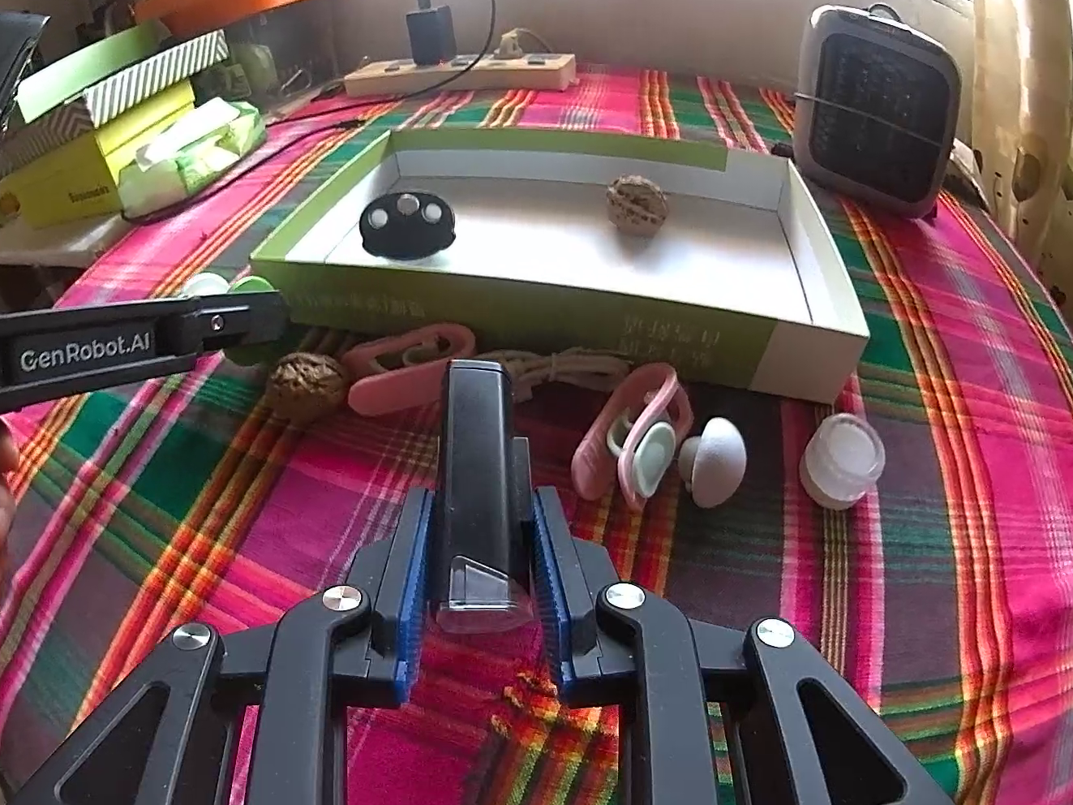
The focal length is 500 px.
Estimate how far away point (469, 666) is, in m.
0.114
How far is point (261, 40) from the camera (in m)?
0.472
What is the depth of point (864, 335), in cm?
12.5
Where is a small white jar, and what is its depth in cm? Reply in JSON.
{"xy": [843, 459], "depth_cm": 12.1}
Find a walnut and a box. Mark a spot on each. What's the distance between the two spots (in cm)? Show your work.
Walnut: pixel (307, 386), depth ≈ 16.1 cm
Box: pixel (561, 320), depth ≈ 16.5 cm
Gap in the image plane ≈ 8.8 cm
Depth gap = 16.5 − 16.1 = 0.4 cm
Distance = √(gap in the image plane² + depth gap²) = √(8.8² + 0.4²) = 8.8 cm
